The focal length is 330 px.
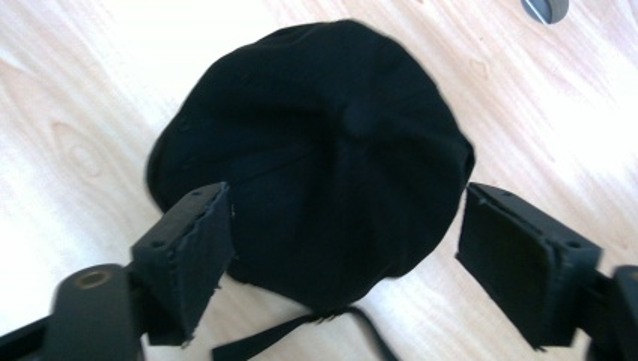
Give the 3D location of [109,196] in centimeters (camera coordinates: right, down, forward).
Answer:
(-14.1, 1.1, 21.8)

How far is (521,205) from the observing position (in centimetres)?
7.9

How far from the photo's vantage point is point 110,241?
0.21 metres

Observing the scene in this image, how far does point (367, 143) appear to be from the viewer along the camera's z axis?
5.75 inches

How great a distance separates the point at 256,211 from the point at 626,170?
13.06 inches

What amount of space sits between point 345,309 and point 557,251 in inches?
7.46

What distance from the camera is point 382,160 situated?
15.1 cm

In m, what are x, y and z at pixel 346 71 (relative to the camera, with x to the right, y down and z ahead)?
(0.013, -0.049, 0.147)

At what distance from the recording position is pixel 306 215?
0.16 m

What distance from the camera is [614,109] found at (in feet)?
0.96

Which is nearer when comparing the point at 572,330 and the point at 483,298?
the point at 572,330

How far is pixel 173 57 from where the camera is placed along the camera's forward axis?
0.23 m

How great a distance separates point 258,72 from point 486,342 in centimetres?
25.6

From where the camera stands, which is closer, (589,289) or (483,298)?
(589,289)

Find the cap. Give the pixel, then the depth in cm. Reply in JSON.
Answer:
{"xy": [324, 143], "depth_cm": 14.7}

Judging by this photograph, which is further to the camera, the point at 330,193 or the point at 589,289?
the point at 330,193

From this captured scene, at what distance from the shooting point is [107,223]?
21.6cm

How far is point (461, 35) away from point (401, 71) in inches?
6.16
